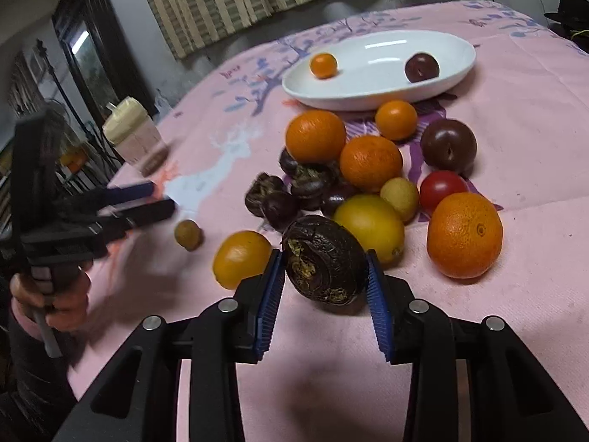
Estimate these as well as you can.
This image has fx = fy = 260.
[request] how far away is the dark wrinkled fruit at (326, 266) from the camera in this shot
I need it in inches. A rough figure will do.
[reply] 4 in.
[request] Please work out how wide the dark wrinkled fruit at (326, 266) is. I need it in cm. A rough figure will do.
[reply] 4 cm.
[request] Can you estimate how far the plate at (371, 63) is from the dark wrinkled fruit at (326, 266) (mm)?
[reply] 349 mm.
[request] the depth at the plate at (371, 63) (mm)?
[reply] 360 mm.
